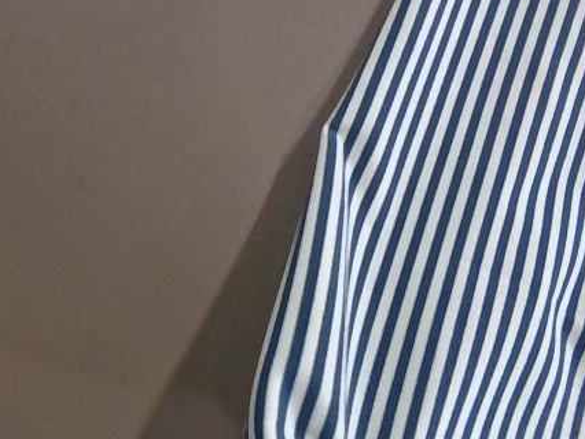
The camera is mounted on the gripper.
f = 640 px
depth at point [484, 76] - 8 inches
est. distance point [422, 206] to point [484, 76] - 2 inches
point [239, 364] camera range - 8 inches
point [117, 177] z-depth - 8 inches
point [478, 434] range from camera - 8 inches
